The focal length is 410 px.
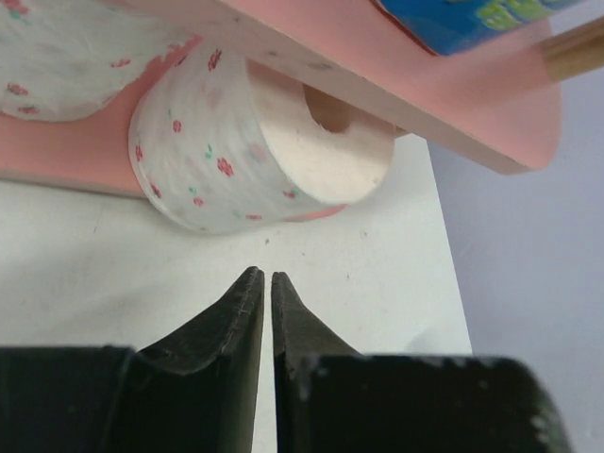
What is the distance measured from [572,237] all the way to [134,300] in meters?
0.51

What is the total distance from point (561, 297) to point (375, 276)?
27.1cm

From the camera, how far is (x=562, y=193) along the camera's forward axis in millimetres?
510

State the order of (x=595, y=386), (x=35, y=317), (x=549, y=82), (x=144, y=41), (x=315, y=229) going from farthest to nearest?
(x=595, y=386) → (x=315, y=229) → (x=549, y=82) → (x=35, y=317) → (x=144, y=41)

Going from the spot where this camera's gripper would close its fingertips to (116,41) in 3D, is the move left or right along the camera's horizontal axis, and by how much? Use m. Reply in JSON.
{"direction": "left", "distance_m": 0.055}

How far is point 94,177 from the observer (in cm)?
22.3

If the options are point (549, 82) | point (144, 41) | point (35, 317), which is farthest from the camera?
point (549, 82)

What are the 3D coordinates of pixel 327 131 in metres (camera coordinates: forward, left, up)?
(0.191, -0.012, 0.044)

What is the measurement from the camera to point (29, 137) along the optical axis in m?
0.20

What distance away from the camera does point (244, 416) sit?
0.11 metres

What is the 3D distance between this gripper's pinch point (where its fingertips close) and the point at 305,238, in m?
0.23

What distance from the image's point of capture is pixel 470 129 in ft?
0.58

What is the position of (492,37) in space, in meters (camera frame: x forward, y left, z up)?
(0.150, -0.068, 0.068)

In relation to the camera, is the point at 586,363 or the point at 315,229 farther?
the point at 586,363

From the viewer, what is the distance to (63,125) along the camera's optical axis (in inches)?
8.43

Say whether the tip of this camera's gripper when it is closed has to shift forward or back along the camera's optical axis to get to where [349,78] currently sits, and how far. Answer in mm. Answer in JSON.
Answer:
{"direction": "back", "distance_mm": 22}

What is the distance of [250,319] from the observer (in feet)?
0.35

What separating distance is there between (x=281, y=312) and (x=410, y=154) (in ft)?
1.50

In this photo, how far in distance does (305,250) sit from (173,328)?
5.56 inches

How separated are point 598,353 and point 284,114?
54.5 cm

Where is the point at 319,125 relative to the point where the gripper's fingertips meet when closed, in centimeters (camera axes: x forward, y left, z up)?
(3.9, -2.1, 6.5)

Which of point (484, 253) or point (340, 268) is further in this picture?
point (484, 253)

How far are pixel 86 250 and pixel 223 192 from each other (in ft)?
0.34

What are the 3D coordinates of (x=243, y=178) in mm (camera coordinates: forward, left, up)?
(186, 27, 22)

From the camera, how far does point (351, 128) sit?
203 mm

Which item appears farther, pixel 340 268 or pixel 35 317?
pixel 340 268

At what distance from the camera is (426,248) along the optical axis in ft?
1.70
